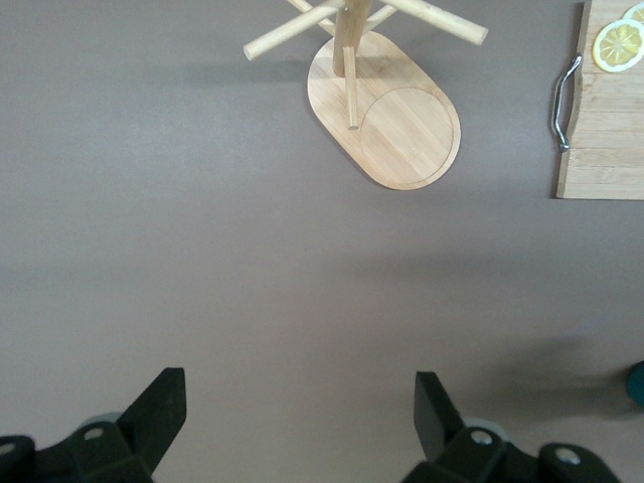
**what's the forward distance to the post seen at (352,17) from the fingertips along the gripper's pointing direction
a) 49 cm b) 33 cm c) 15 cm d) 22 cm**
c)

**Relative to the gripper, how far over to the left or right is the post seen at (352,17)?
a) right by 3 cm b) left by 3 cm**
a)

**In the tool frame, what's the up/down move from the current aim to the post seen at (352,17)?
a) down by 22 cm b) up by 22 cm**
b)

